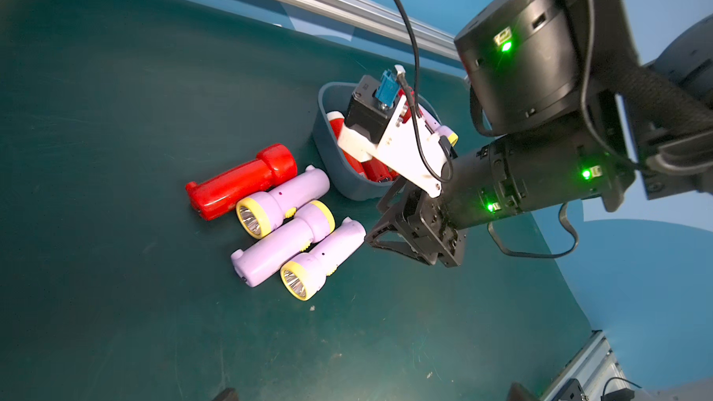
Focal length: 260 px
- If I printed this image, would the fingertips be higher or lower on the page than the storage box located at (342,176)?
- lower
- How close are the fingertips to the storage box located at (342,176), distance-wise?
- 303 mm
